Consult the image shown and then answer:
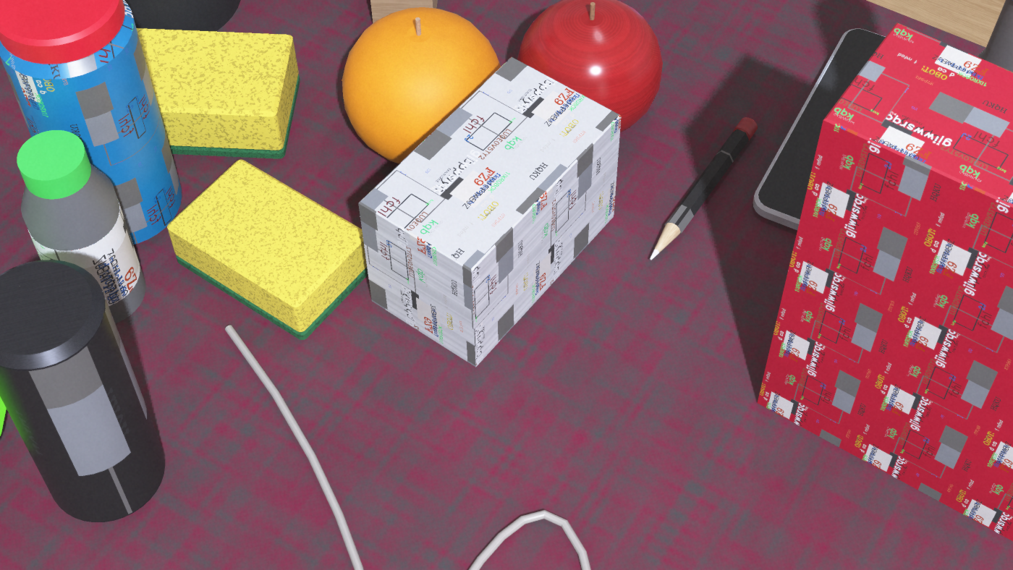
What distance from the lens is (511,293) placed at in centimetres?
72.9

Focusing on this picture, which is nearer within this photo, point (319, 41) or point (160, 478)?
point (160, 478)

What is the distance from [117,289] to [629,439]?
10.13 inches

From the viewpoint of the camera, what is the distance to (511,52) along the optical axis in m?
0.865

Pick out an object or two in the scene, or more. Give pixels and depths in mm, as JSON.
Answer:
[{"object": "sponge", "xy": [223, 90], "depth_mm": 800}, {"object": "pencil", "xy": [706, 183], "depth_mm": 794}]

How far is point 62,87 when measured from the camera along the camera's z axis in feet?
2.239

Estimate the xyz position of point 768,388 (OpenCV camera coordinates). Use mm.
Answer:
(122, 48, 710)

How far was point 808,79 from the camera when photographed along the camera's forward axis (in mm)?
850

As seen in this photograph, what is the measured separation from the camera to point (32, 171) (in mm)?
678

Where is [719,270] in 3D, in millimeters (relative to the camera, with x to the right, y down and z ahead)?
(108, -8, 773)

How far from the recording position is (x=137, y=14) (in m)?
0.848

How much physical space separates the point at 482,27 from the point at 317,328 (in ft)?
0.739

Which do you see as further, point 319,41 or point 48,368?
point 319,41

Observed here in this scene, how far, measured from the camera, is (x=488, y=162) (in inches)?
28.06

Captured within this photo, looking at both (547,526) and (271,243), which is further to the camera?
(271,243)

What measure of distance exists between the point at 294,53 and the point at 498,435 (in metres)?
0.254

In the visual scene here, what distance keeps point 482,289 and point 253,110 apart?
179mm

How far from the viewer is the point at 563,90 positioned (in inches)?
29.12
